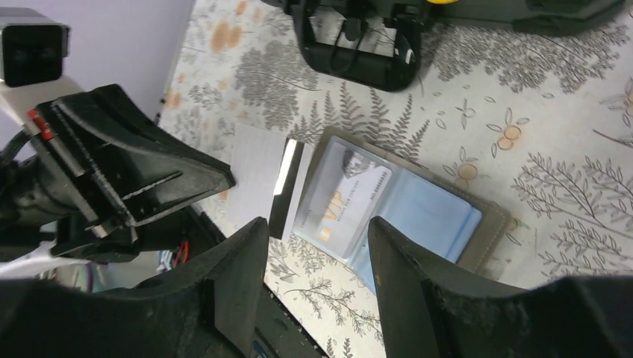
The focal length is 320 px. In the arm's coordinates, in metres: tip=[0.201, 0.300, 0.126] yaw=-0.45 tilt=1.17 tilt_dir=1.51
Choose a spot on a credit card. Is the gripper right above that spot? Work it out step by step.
Credit card: pixel (348, 184)
Going straight down, the gripper lands at: (417, 224)
Gap right in the image ~ -0.056 m
Gap up in the image ~ 0.034 m
Image right, in the arm's axes = (cos(yaw), sin(yaw)) = (cos(-0.45), sin(-0.45)) = (0.900, -0.435)
Image up, in the arm's axes = (-sin(yaw), cos(yaw)) = (0.435, 0.900)
Move = gap right * image right + gap up * image up = -0.056 * (0.900, -0.435) + 0.034 * (0.435, 0.900) = (-0.036, 0.055) m
Goal = tip + move = (0.201, 0.300) + (-0.036, 0.055) = (0.165, 0.355) m
Length of the move = sqrt((-0.036)**2 + 0.055**2) = 0.066 m
Lined up (within 0.02 m)? 0.066 >= 0.02, so no
